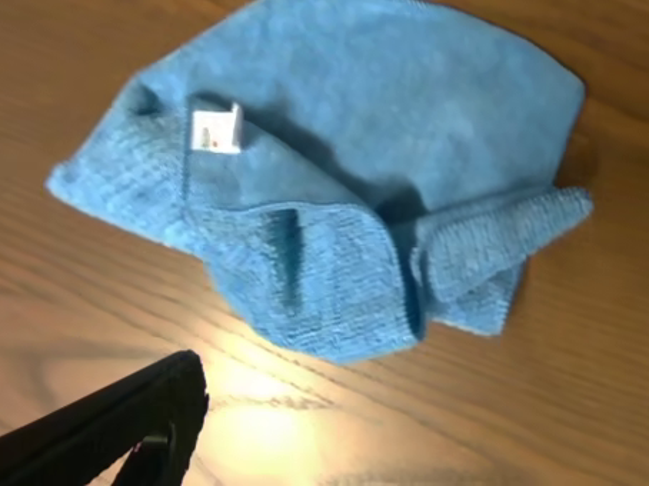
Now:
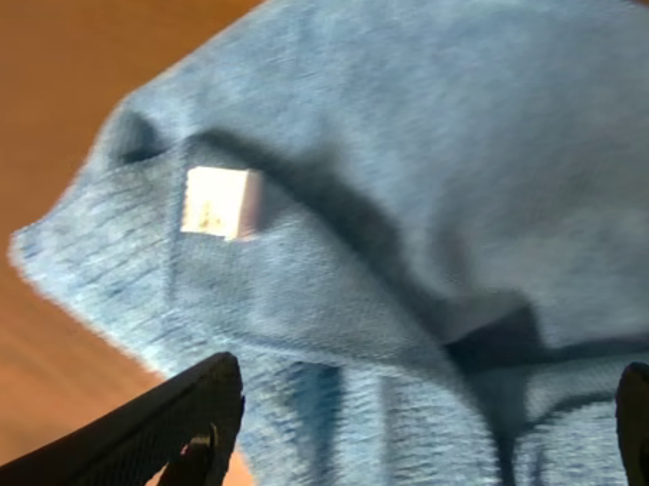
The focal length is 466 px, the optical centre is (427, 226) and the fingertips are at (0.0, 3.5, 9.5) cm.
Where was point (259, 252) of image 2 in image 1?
[244, 159]
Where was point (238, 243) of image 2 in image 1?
[229, 155]
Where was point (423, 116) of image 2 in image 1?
[341, 79]
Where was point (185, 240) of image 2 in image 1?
[193, 155]
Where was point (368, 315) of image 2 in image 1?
[317, 184]
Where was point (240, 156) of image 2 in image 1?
[224, 106]
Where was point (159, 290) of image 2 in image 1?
[174, 190]
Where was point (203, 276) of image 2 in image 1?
[207, 176]
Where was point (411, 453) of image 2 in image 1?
[348, 257]
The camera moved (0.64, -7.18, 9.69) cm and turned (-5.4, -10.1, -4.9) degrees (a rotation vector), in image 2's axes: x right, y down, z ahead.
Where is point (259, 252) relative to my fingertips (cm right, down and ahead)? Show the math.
Same point in image 1: (244, 159)
Lens distortion: small
Corrected for the turn = (244, 159) rotated by (5.4, 10.1, 4.9) degrees = (339, 106)
Disparity in y = 106 - 252 = -146 px
Pixels from centre = 106 - 226 = -120 px
Depth = (focal length * move down - pixels from centre * move ahead) / disparity = (466 * (-7.18) - (-120) * 9.69) / (-146) = (-3345.88 - (-1162.8)) / (-146) = -2183.08 / (-146) = 15.0 cm
Right of the camera = (x - centre x) * depth / focal length = (259 - 427) * 15.0 / 466 = -5.4 cm
Down from the camera = (y - centre y) * depth / focal length = (252 - 226) * 15.0 / 466 = 0.8 cm
Offset = (right, down, depth) - fingertips = (-5.4, 0.8, 15.0) - (0.0, 3.5, 9.5) = (-5.4, -2.7, 5.5) cm
Between the fingers? no
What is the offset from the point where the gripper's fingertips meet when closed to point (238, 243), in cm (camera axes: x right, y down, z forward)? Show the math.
Same point in image 1: (229, 155)
Lens distortion: small
Corrected for the turn = (229, 155) rotated by (5.4, 10.1, 4.9) degrees = (325, 102)
Disparity in y = 102 - 243 = -141 px
Pixels from centre = 102 - 226 = -124 px
Depth = (focal length * move down - pixels from centre * move ahead) / disparity = (466 * (-7.18) - (-124) * 9.69) / (-141) = (-3345.88 - (-1201.56)) / (-141) = -2144.32 / (-141) = 15.2 cm
Right of the camera = (x - centre x) * depth / focal length = (238 - 427) * 15.2 / 466 = -6.2 cm
Down from the camera = (y - centre y) * depth / focal length = (243 - 226) * 15.2 / 466 = 0.6 cm
Offset = (right, down, depth) - fingertips = (-6.2, 0.6, 15.2) - (0.0, 3.5, 9.5) = (-6.2, -2.9, 5.7) cm
Between the fingers? no
